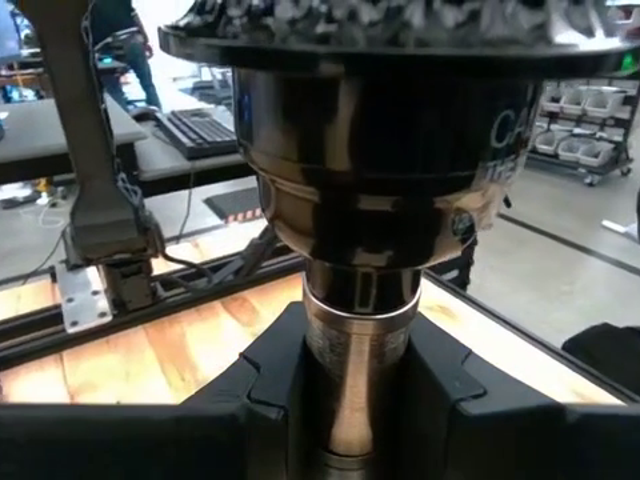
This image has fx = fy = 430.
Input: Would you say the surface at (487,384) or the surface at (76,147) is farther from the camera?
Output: the surface at (76,147)
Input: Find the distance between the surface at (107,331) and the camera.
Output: ~38.8 cm
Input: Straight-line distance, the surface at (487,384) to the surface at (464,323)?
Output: ~38.5 cm
